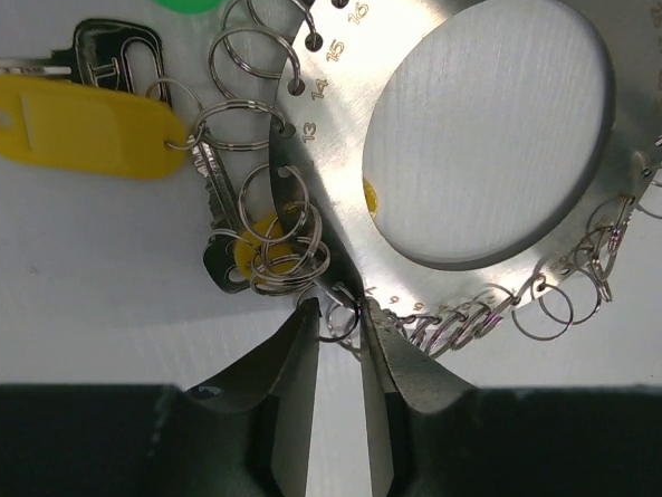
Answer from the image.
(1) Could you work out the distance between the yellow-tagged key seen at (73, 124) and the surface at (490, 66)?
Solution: approximately 4.3 inches
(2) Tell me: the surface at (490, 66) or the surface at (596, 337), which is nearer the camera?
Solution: the surface at (490, 66)
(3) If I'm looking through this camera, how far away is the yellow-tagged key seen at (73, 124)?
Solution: approximately 4.1 inches
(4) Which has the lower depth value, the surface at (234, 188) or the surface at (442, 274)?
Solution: the surface at (234, 188)
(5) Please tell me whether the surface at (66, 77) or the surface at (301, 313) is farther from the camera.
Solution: the surface at (301, 313)
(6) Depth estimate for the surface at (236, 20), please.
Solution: approximately 4.1 inches
